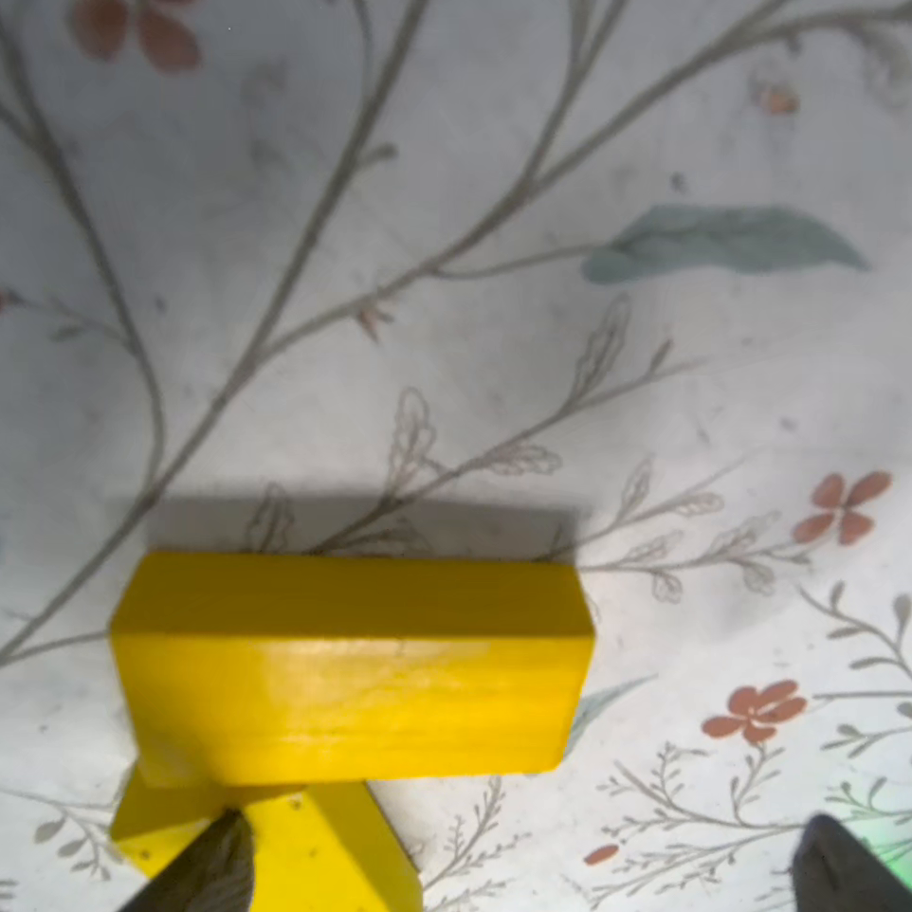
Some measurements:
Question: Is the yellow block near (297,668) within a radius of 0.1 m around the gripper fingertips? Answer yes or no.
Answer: Yes

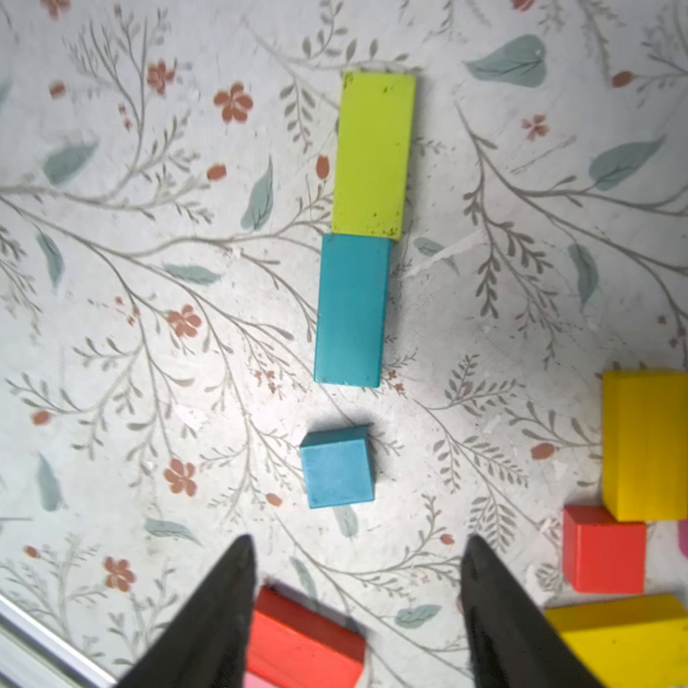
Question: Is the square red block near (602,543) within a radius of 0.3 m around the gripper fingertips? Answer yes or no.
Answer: Yes

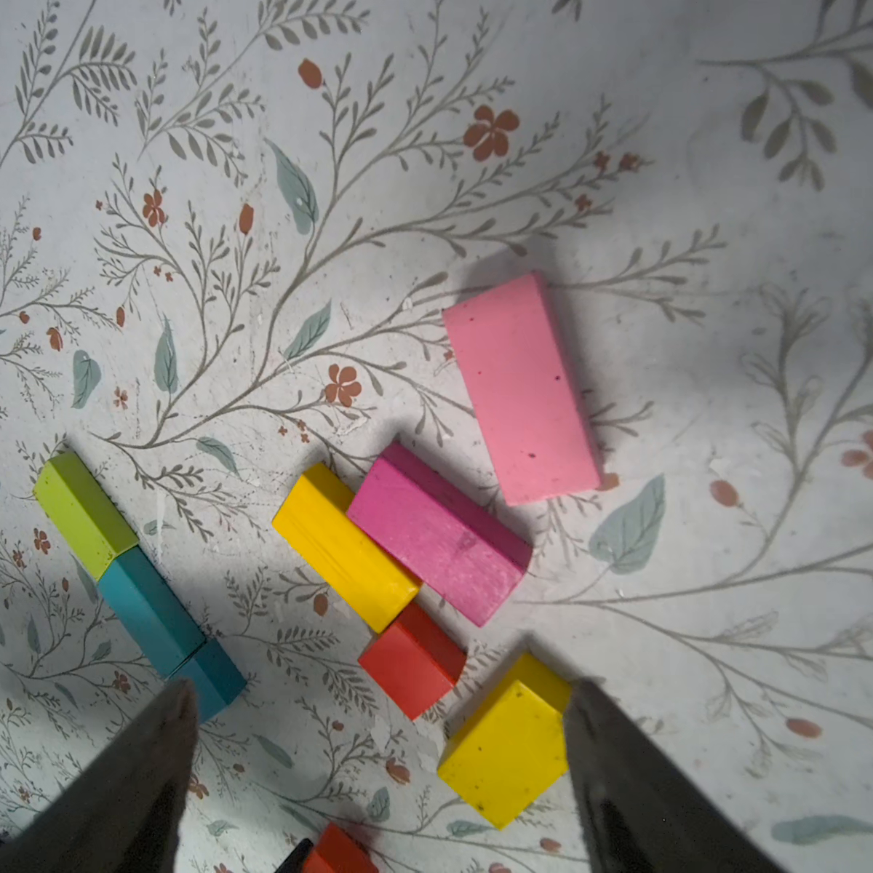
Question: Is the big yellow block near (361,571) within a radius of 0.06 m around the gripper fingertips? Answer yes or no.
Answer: No

